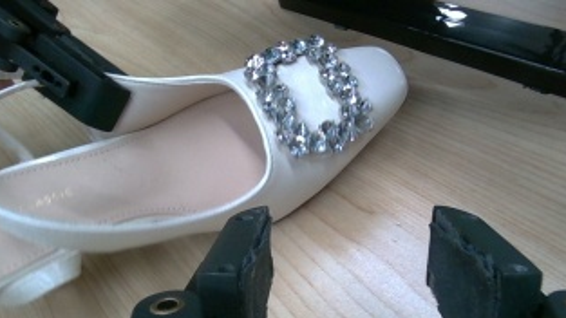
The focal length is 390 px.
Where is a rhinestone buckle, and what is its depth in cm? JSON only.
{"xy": [326, 140], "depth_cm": 16.1}
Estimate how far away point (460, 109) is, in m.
0.197
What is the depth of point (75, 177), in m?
0.170
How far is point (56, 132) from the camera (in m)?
0.281
